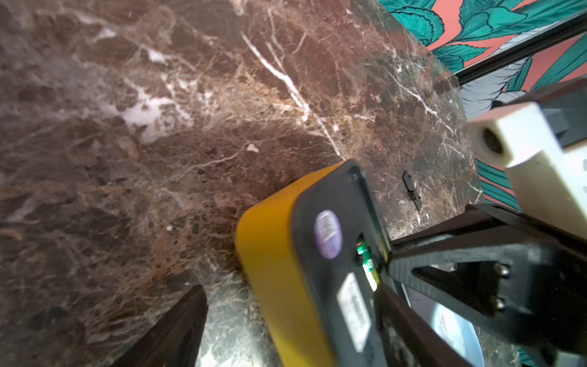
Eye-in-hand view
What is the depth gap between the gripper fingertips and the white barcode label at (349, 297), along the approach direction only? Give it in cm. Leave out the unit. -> 1.0
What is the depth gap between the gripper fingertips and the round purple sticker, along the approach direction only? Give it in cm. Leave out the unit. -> 2.7
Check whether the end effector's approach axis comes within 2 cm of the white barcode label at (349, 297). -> Nope.
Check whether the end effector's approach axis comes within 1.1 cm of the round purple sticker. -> Nope.
